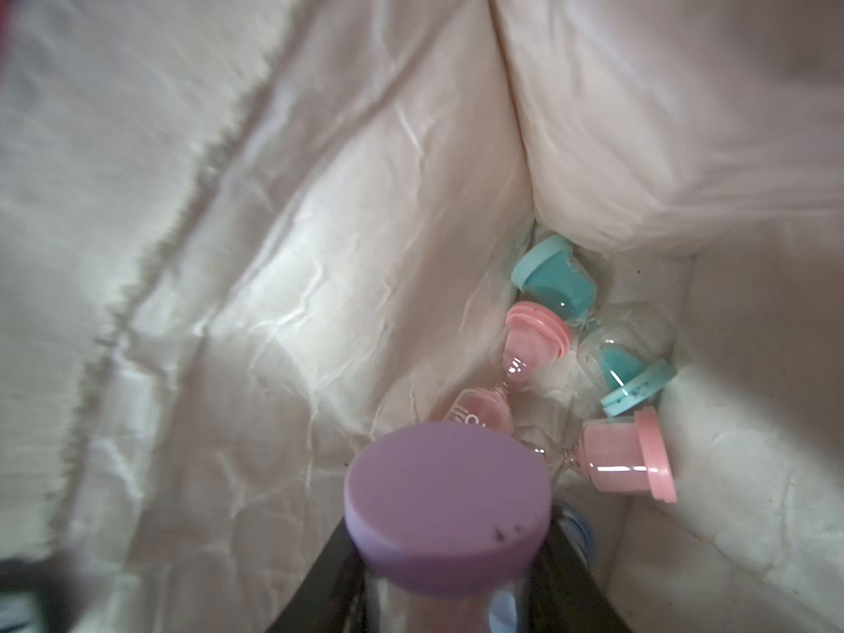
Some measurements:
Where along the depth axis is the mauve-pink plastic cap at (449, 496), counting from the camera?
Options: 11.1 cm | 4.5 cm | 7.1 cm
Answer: 7.1 cm
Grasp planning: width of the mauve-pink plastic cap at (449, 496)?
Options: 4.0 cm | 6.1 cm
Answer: 4.0 cm
